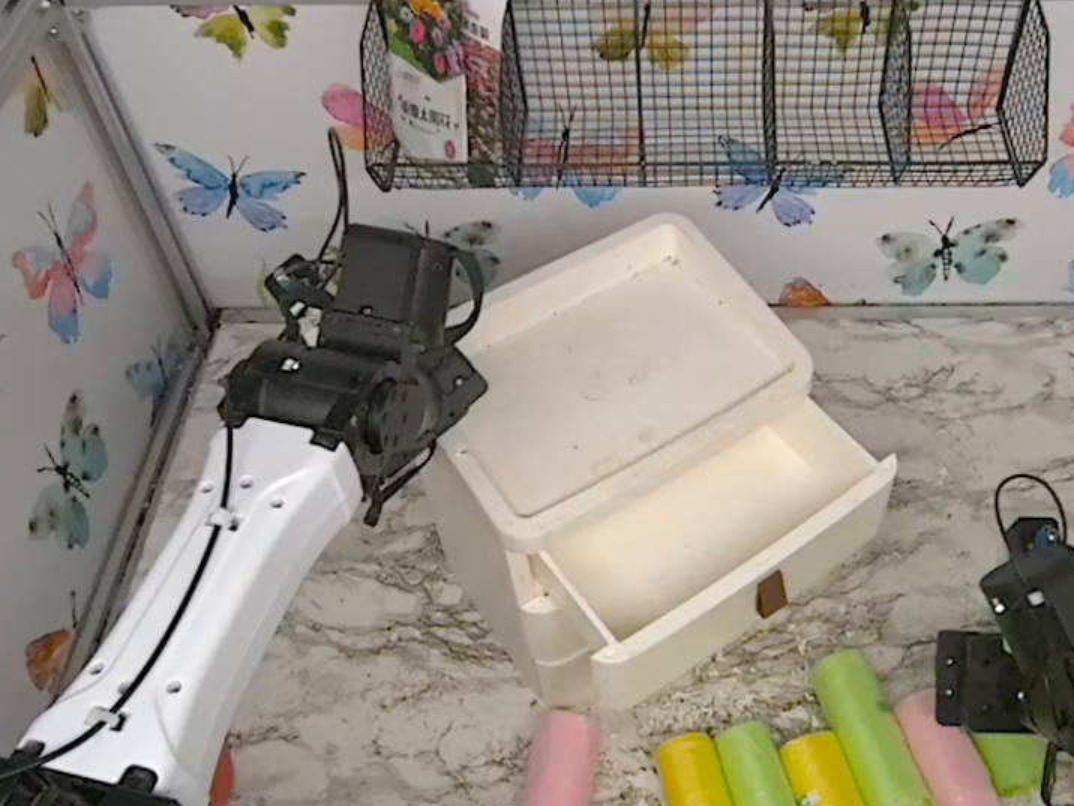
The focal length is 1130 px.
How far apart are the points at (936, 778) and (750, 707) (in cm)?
16.2
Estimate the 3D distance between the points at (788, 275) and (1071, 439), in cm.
34.4
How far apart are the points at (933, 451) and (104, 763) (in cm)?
83.8
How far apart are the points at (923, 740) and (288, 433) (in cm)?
57.2
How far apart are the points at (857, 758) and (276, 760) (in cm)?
46.9
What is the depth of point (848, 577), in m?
1.02
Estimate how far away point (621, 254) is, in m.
0.90
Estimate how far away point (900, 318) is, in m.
1.24
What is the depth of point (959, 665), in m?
0.80
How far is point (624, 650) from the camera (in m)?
0.73
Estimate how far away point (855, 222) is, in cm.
119.2
